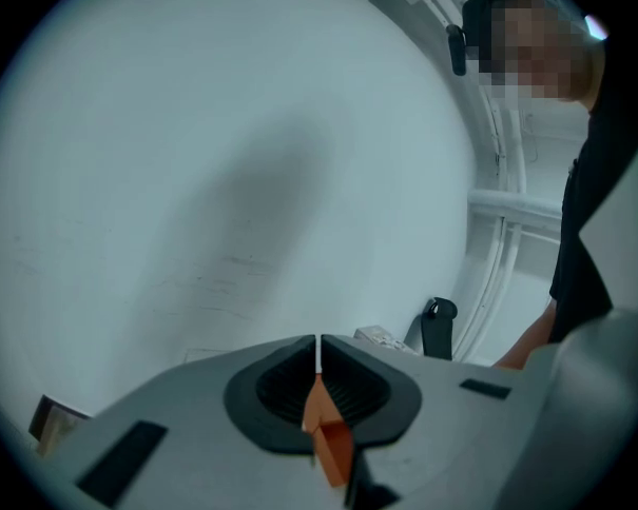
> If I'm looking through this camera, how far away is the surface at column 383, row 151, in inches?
I'd say 20.0 in.
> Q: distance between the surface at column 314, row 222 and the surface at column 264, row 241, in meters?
The distance is about 0.152 m.
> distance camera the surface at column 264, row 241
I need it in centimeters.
It's 39.5 cm away.
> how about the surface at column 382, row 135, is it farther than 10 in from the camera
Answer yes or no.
Yes.
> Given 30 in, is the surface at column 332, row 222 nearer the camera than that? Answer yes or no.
Yes.
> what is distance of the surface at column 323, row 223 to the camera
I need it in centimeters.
Looks like 46.4 cm.
